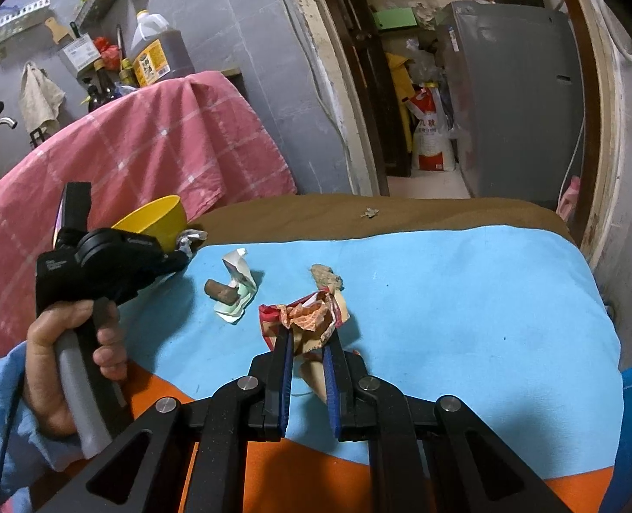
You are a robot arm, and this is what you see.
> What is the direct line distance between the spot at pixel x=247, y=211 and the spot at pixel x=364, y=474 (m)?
It comes to 0.295 m.
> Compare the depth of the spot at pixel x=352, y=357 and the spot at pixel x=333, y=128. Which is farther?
I think the spot at pixel x=333, y=128.
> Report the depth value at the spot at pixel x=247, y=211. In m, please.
0.315 m.
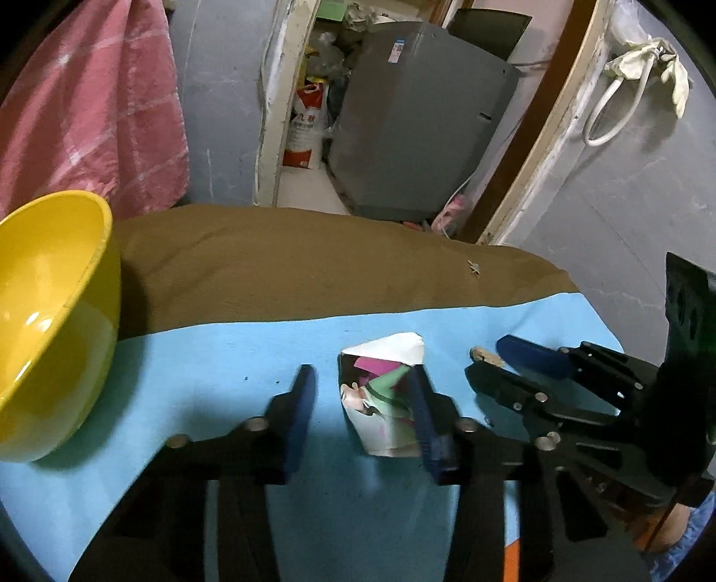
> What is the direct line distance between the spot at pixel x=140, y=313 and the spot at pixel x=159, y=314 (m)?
It comes to 0.012 m.
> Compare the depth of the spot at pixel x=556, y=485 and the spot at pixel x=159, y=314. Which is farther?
I think the spot at pixel x=159, y=314.
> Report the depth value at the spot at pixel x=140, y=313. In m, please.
0.108 m.
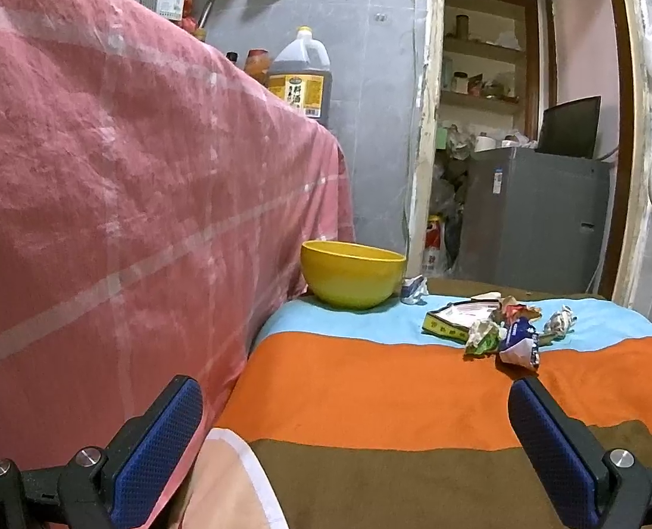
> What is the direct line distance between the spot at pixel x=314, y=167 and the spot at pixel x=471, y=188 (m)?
It comes to 1.226 m.
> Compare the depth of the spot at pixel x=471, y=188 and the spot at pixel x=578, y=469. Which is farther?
I think the spot at pixel x=471, y=188.
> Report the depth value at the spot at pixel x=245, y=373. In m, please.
0.306 m.
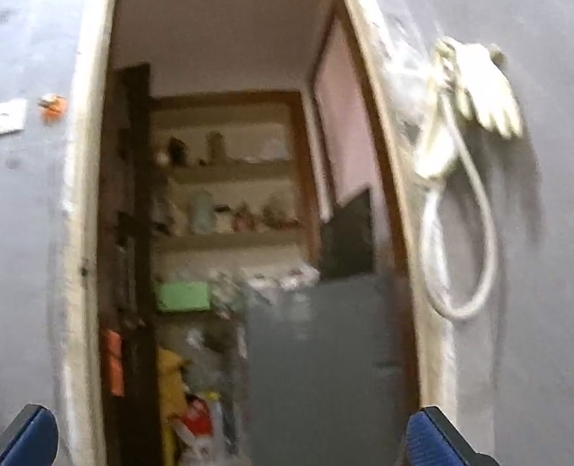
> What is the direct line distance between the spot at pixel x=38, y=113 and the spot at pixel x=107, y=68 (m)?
It comes to 0.227 m.
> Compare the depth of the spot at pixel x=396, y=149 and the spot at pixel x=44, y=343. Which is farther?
I think the spot at pixel x=396, y=149.
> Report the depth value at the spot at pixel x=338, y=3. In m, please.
1.141 m.
